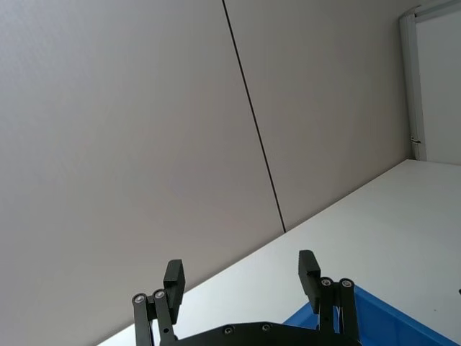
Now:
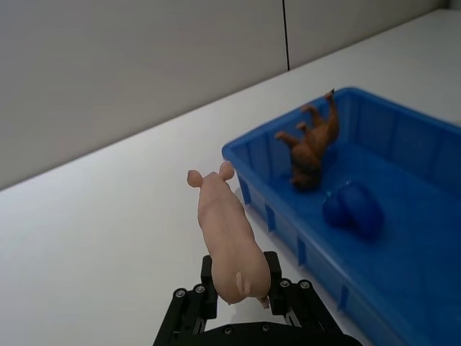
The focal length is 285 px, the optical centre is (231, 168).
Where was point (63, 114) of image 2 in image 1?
[67, 318]
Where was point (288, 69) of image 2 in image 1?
[284, 231]
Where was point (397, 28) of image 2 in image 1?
[376, 179]
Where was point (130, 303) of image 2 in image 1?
out of view
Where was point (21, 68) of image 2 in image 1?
[33, 282]
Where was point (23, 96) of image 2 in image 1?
[30, 309]
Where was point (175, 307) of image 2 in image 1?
on the gripper
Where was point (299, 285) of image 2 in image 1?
on the gripper
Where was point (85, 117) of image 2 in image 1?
[89, 317]
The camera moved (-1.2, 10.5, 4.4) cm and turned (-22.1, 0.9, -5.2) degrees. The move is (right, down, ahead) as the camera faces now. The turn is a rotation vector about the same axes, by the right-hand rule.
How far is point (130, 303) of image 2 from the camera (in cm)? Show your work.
Match in image 1: out of view, so can't triangulate
Estimated depth ≈ 23.5 cm
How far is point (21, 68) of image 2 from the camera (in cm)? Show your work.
Match in image 1: (33, 282)
Lens distortion: small
Without the rotation = (33, 282) rotated by (22.1, -0.9, 5.2) degrees = (35, 150)
Shift in y = 150 - 68 = 82 px
Pixels from centre = 150 - 168 = -18 px
Depth = (focal length × move down - pixels from centre × move ahead) / shift = (285 × 10.5 - (-18) × 4.4) / 82 = (2992.5 - (-79.2)) / 82 = 3071.7 / 82 = 37.5 cm
